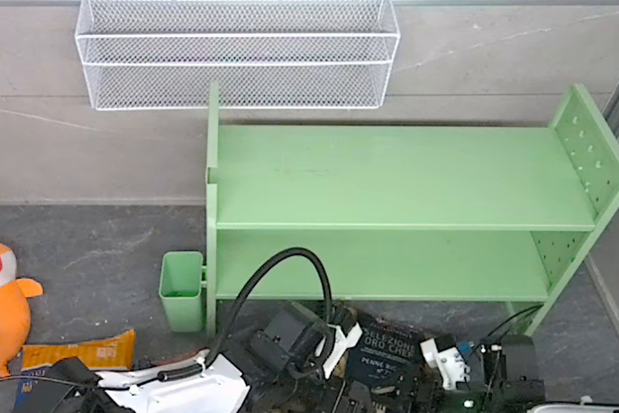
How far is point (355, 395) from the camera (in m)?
0.819
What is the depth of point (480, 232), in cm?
104.0
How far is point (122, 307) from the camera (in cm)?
108.7
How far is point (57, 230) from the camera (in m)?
1.196
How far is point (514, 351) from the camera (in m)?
0.778
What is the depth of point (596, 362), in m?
1.023
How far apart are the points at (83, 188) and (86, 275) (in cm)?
19.9
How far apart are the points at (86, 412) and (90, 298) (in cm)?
56.6
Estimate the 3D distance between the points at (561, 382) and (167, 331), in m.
0.611
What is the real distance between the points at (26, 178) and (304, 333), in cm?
70.8
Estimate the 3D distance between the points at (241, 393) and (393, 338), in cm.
37.3
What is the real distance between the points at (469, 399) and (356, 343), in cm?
15.6
